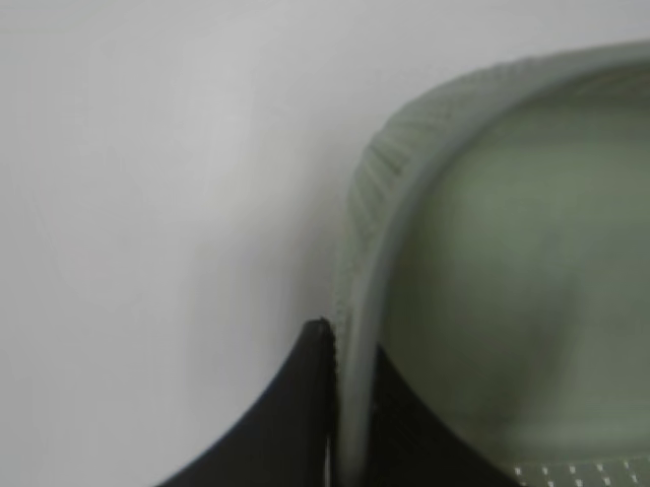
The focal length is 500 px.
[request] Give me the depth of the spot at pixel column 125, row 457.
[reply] Approximately 25.2 cm.
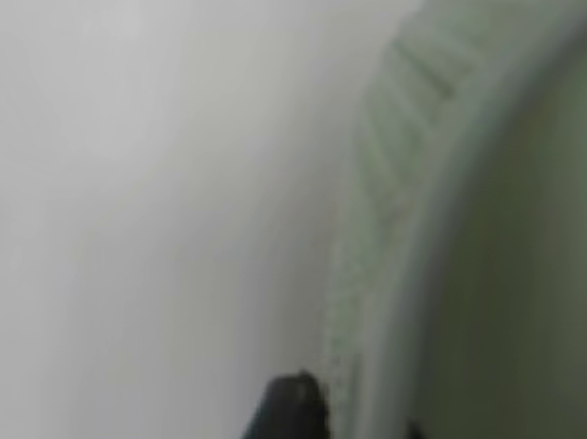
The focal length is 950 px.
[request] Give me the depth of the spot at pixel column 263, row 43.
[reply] Approximately 22.0 cm.
